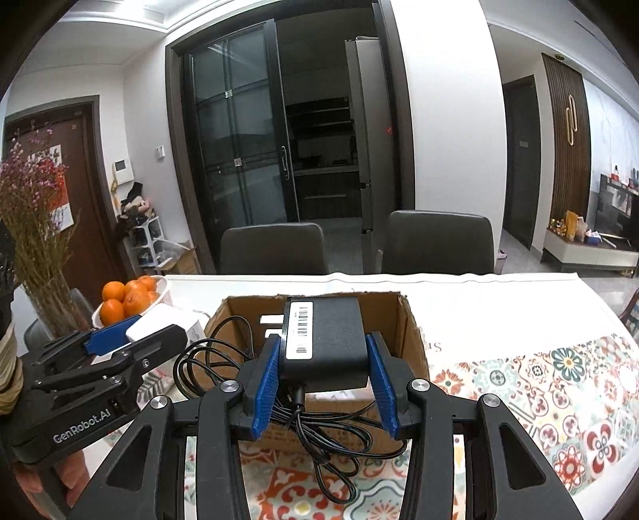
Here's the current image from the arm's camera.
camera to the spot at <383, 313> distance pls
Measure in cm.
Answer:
30.1
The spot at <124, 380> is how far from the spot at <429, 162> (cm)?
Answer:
142.3
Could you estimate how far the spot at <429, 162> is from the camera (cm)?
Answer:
114.7
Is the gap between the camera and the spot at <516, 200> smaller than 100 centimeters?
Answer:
No
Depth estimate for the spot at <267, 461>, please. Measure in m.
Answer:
0.243
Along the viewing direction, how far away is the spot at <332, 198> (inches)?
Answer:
126.6
